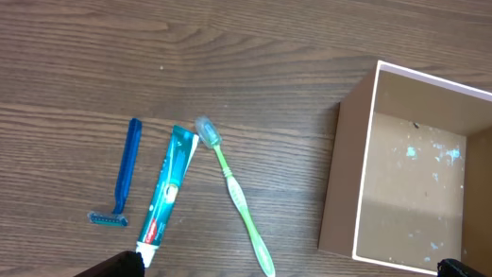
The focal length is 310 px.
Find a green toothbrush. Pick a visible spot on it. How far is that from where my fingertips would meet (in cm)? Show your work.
Where the fingertips would meet: pixel (285, 269), depth ≈ 9.5 cm
Green toothbrush: pixel (206, 129), depth ≈ 32.5 cm
Ahead = object depth - fingertip depth = 32.5 - 9.5 = 23.0 cm
Right of the fingertips ≈ -8.6 cm
Down from the fingertips ≈ -6.7 cm
Total distance = √(ahead² + right² + down²) = √(23.0² + (-8.6)² + (-6.7)²) = 25.5 cm
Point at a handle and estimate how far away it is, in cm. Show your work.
Position in the image: (134, 129)
Edge pixels: (117, 212), (137, 119)
Apparent span = √((137 - 117)² + (212 - 119)²) = 95 px
Actual span ≈ 9.9 cm
Distance from the camera = focal length × actual span / apparent span = 310 × 9.9 / 95 = 32.3 cm
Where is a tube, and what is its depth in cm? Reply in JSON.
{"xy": [183, 140], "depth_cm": 32.6}
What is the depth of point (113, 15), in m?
0.357
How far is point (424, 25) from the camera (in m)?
0.441
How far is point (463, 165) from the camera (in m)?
0.403
